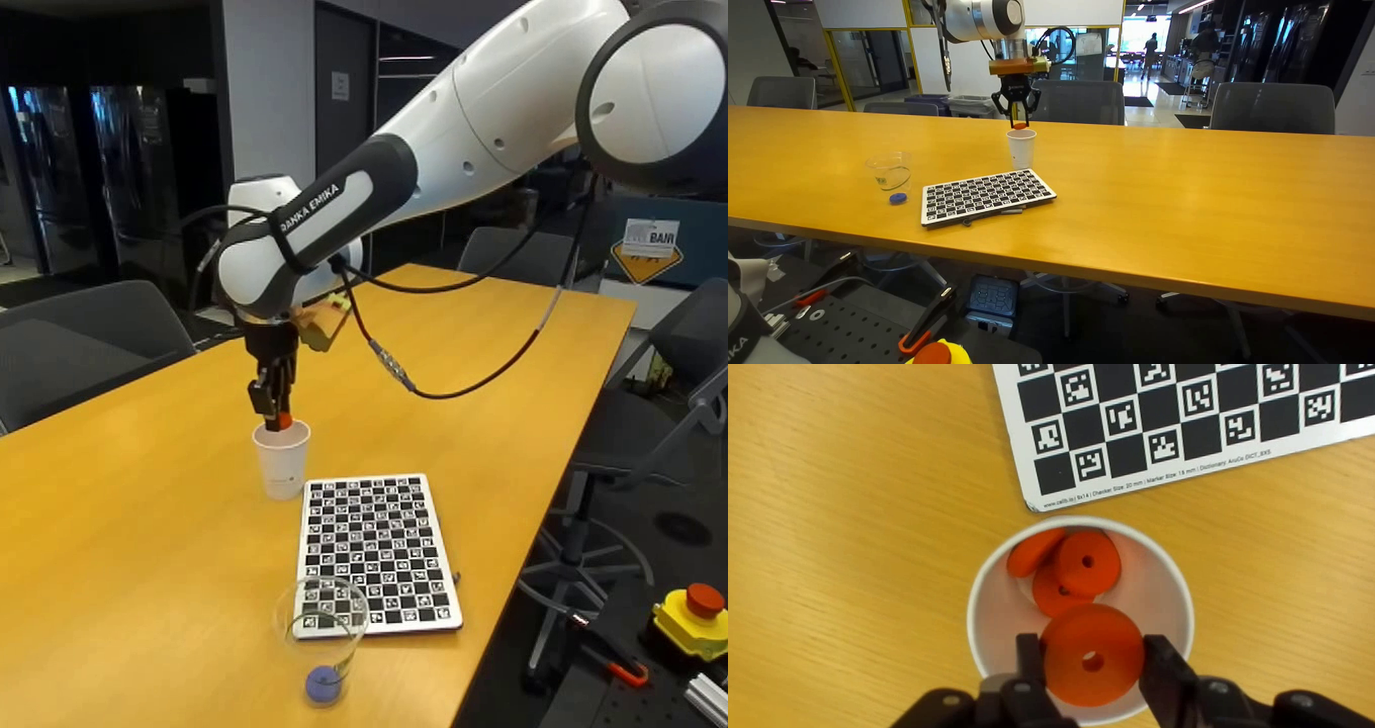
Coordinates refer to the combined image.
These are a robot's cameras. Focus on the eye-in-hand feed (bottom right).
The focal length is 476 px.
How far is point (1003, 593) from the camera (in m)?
0.258
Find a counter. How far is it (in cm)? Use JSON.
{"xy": [784, 559], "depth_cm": 30.3}
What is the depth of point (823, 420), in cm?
27.5
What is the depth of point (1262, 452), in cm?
25.9
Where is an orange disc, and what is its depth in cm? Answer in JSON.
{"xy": [1072, 682], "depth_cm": 16.1}
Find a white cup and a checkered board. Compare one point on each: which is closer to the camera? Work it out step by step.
White cup: pixel (998, 630), depth ≈ 23.0 cm
Checkered board: pixel (1199, 436), depth ≈ 25.7 cm
Comparison: 23.0 < 25.7
Closer: white cup
